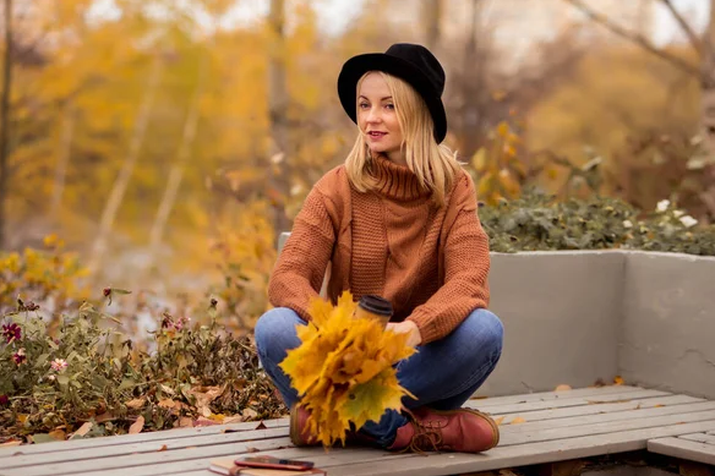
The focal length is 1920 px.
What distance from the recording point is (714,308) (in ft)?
26.3

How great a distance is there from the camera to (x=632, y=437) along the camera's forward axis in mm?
6546

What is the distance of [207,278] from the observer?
35467 millimetres

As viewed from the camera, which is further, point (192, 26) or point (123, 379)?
point (192, 26)

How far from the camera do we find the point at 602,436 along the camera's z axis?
6542 mm

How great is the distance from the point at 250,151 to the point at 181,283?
732 cm

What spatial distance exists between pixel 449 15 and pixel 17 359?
24892mm

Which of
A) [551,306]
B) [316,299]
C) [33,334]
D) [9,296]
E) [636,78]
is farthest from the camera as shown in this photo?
[636,78]

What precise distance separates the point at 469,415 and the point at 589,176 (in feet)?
15.1

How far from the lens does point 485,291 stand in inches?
234

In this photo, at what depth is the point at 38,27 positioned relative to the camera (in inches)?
1069

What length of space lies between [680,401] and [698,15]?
62.0ft

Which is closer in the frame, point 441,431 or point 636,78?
point 441,431

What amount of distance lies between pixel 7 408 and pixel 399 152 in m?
1.79

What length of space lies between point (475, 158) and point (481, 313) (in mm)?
4512

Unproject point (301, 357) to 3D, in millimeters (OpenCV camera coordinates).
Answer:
(-148, 319, 5116)

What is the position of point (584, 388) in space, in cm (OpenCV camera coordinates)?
(99, 66, 839)

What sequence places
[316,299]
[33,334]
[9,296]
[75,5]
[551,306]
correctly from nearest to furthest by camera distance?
[316,299], [33,334], [551,306], [9,296], [75,5]

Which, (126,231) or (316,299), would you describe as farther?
(126,231)

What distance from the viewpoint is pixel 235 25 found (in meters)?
32.3

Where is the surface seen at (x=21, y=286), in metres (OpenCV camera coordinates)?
(-1.76, 0.26, 10.09)

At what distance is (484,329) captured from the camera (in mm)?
5771

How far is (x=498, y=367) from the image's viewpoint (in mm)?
8020
